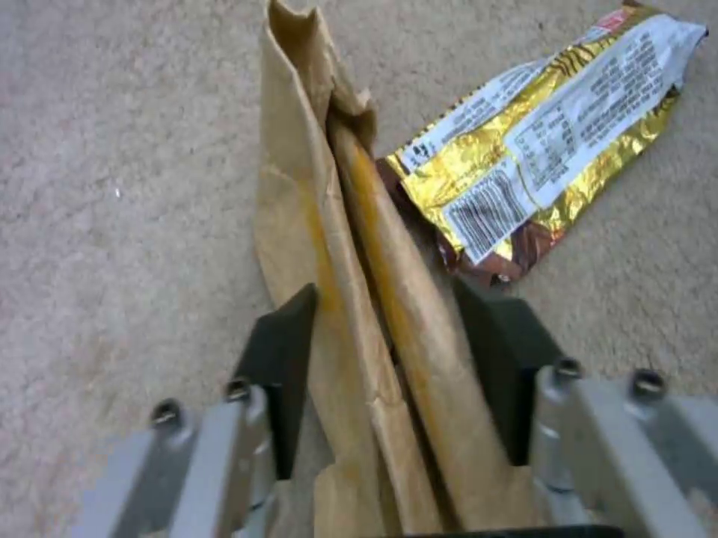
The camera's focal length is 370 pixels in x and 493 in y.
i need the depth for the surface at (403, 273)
10.5 cm
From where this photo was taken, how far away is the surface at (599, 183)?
17.8 cm
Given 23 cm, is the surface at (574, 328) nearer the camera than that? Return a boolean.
True
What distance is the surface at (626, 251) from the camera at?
17.1 cm
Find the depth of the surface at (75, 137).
18.4 cm
